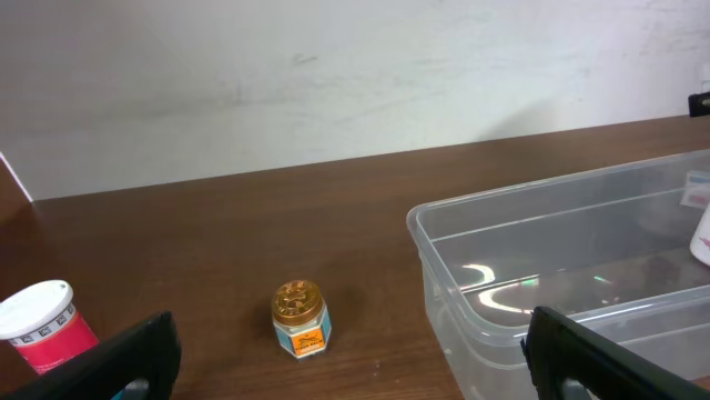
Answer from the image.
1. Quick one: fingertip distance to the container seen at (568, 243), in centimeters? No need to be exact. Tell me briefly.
30 centimeters from the fingertips.
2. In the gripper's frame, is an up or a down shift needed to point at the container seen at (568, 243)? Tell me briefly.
Move down.
